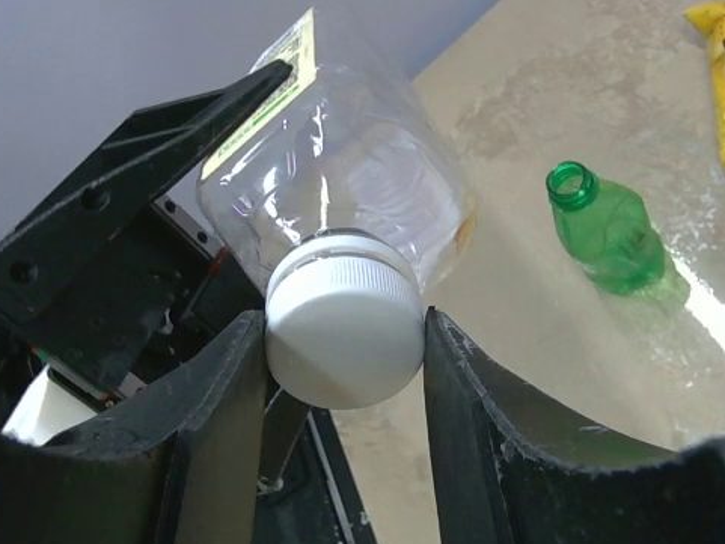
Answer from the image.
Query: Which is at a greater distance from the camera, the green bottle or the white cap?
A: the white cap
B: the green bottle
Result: B
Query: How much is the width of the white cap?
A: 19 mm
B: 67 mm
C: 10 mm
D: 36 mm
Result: D
